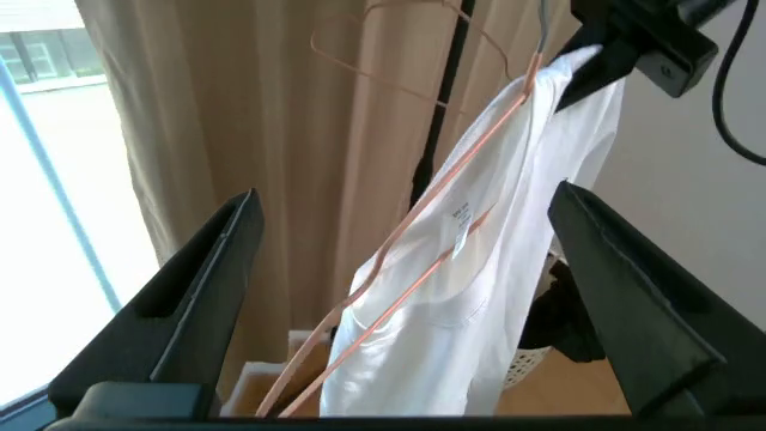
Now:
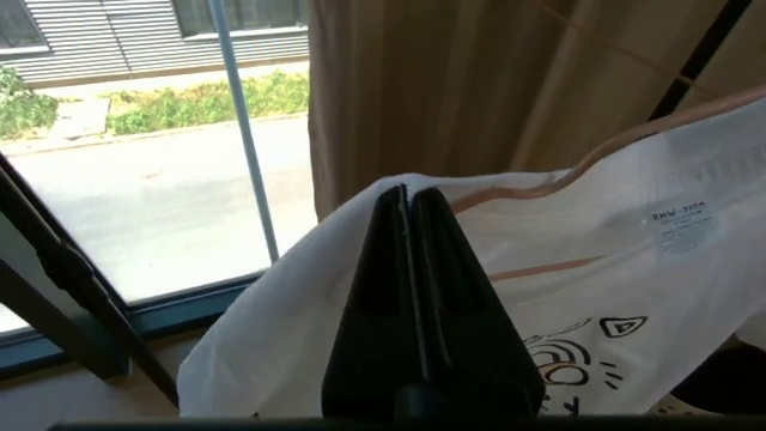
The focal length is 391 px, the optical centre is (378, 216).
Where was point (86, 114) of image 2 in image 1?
out of view
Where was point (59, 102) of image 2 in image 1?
out of view
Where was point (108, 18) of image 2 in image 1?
out of view
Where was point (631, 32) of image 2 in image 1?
[406, 71]
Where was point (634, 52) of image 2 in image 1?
[412, 85]
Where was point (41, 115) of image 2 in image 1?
out of view
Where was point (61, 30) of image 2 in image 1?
out of view
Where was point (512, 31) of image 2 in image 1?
[311, 78]
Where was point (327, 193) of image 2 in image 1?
[165, 251]
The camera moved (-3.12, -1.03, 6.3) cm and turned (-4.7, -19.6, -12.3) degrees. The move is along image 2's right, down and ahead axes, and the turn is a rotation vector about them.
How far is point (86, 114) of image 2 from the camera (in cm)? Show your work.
Match in image 1: out of view, so can't triangulate
Estimated depth ~ 72.8 cm
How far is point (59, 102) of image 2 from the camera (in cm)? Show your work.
Match in image 1: out of view, so can't triangulate
Estimated depth ~ 70.0 cm
